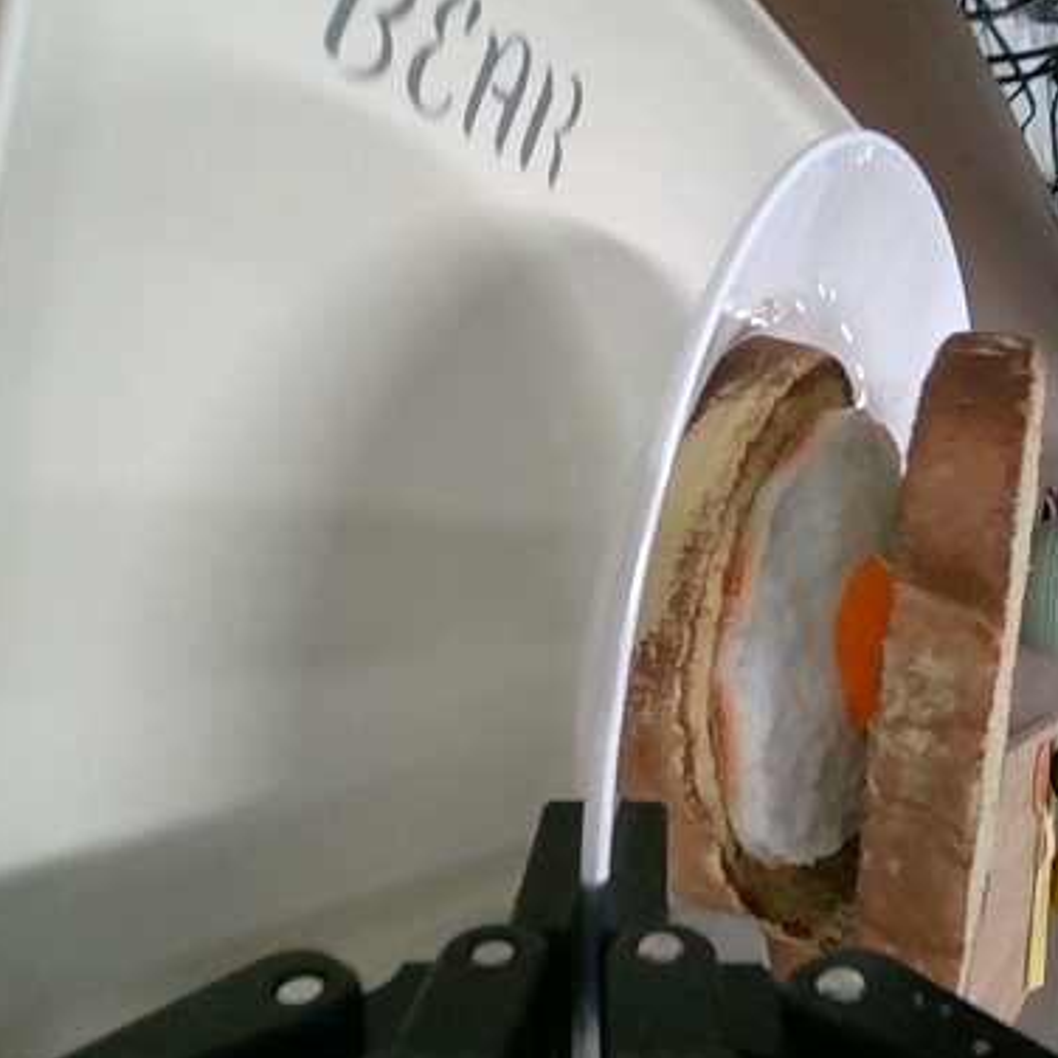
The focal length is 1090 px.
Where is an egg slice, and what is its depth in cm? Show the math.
Position in the image: (789, 749)
Edges: (774, 863), (825, 416)
Apparent size = sqrt((825 - 774)^2 + (863 - 416)^2) = 450 px
True size ≈ 8.0 cm
Distance = focal length * true size / apparent size = 1090 * 8.0 / 450 = 19.4 cm
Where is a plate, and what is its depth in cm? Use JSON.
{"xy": [839, 265], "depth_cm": 23.1}
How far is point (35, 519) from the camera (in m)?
0.156
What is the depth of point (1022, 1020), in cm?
100.7
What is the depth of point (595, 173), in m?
0.278
